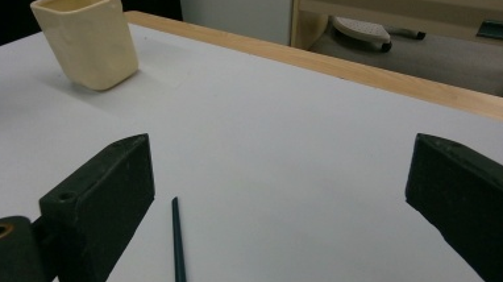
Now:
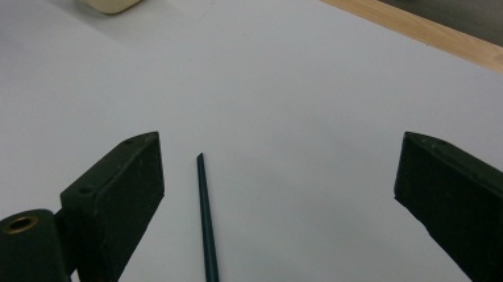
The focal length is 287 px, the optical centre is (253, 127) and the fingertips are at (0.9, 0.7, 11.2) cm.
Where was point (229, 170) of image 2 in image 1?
[202, 210]
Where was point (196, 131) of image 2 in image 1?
[173, 178]
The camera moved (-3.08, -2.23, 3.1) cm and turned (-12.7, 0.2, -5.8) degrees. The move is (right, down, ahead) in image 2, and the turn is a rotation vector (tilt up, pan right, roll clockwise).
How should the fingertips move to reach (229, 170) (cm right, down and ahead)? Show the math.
In image 1: (202, 210)
Lens distortion: small
Corrected for the turn = (202, 210) rotated by (12.7, -0.2, 5.8) degrees = (198, 139)
Parallax in x = 198 − 229 = -31 px
Pixels from centre = 198 − 253 = -55 px
Depth = (focal length × move right − pixels from centre × move ahead) / parallax = (287 × (-3.08) − (-55) × 3.1) / (-31) = (-883.96 − (-170.5)) / (-31) = -713.46 / (-31) = 23.0 cm
Right of the camera = (x − centre x) × depth / focal length = (229 − 253) × 23.0 / 287 = -1.9 cm
Down from the camera = (y − centre y) × depth / focal length = (170 − 127) × 23.0 / 287 = 3.4 cm
From the fingertips = (right, down, depth) − fingertips = (-1.9, 3.4, 23.0) − (0.9, 0.7, 11.2) = (-2.8, 2.7, 11.8) cm
Between the fingers? no
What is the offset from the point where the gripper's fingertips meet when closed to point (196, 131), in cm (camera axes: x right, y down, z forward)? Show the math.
In image 1: (173, 178)
Lens distortion: small
Corrected for the turn = (173, 178) rotated by (12.7, -0.2, 5.8) degrees = (171, 106)
Parallax in x = 171 − 196 = -25 px
Pixels from centre = 171 − 253 = -82 px
Depth = (focal length × move right − pixels from centre × move ahead) / parallax = (287 × (-3.08) − (-82) × 3.1) / (-25) = (-883.96 − (-254.2)) / (-25) = -629.76 / (-25) = 25.2 cm
Right of the camera = (x − centre x) × depth / focal length = (196 − 253) × 25.2 / 287 = -5.0 cm
Down from the camera = (y − centre y) × depth / focal length = (131 − 127) × 25.2 / 287 = 0.4 cm
From the fingertips = (right, down, depth) − fingertips = (-5.0, 0.4, 25.2) − (0.9, 0.7, 11.2) = (-5.9, -0.3, 14.0) cm
Between the fingers? no
